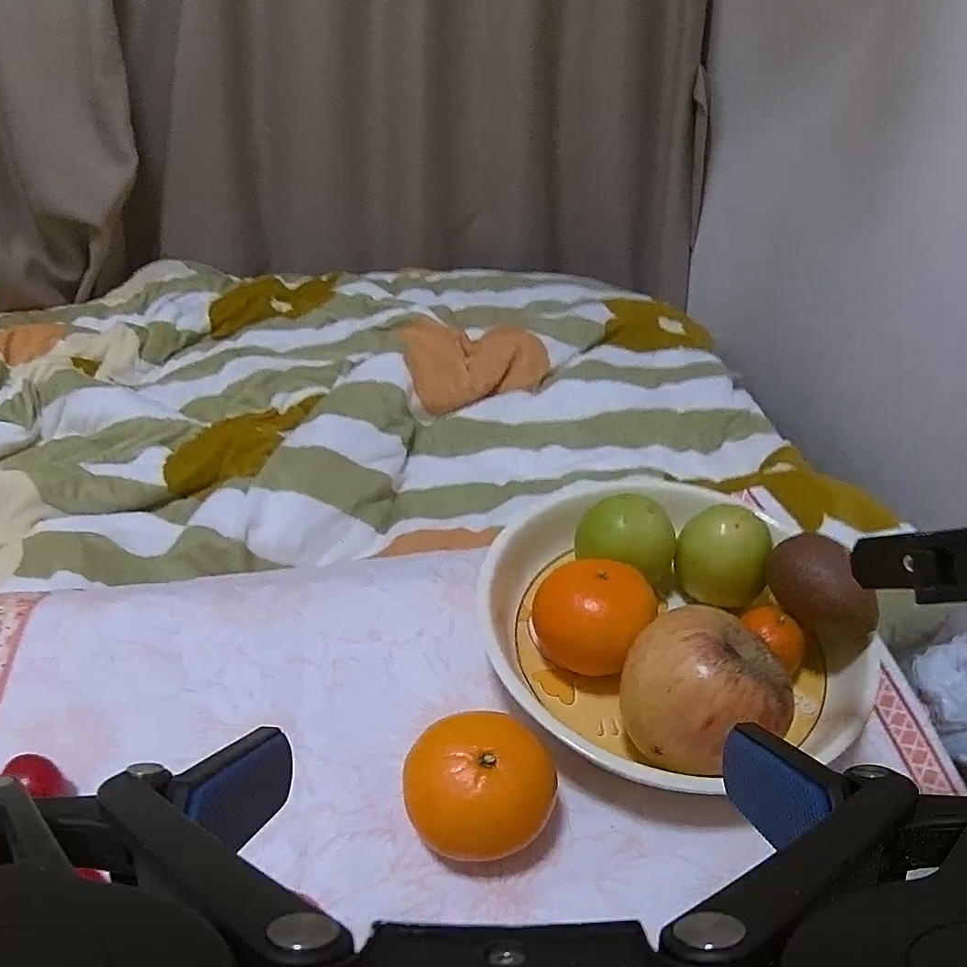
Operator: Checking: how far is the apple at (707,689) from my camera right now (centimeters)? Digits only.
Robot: 24.4
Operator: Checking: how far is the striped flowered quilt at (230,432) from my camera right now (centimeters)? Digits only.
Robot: 74.2
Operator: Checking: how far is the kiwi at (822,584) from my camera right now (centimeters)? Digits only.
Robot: 30.6
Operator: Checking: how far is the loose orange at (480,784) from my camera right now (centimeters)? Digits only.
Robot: 23.8
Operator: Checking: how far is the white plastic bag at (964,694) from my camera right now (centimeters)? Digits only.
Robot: 67.8
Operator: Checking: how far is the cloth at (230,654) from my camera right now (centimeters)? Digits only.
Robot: 32.3
